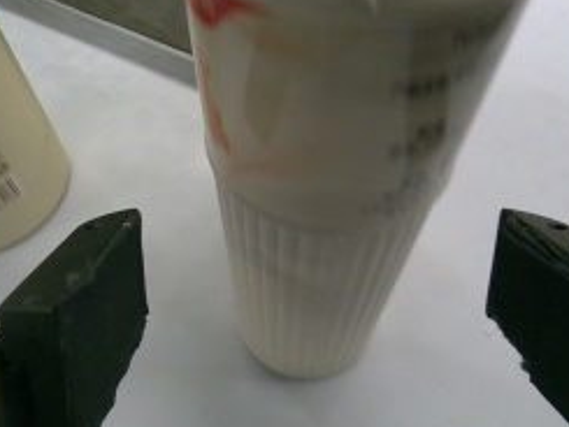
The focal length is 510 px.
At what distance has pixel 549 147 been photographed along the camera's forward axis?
26.2 centimetres

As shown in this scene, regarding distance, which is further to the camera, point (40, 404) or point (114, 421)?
point (114, 421)

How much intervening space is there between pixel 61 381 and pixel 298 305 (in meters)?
0.085

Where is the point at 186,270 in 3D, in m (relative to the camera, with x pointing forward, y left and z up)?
(0.221, 0.043, -0.025)

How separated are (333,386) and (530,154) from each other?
15.8cm

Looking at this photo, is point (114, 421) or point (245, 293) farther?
point (114, 421)

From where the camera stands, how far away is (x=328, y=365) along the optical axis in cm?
18.4

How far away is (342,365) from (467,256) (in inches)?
3.20

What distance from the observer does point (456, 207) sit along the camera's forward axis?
0.242 metres

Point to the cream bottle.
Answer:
(328, 152)

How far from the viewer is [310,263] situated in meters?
0.125

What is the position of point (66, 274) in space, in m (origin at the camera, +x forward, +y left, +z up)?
(0.073, 0.032, -0.009)

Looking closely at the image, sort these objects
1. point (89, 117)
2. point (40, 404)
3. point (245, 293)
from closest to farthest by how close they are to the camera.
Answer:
point (40, 404)
point (245, 293)
point (89, 117)

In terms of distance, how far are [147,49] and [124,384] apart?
195 mm

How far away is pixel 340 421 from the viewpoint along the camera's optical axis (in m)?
0.189

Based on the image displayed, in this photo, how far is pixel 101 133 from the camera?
26.2 centimetres

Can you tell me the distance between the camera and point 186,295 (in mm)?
215

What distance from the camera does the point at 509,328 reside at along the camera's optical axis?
92 mm
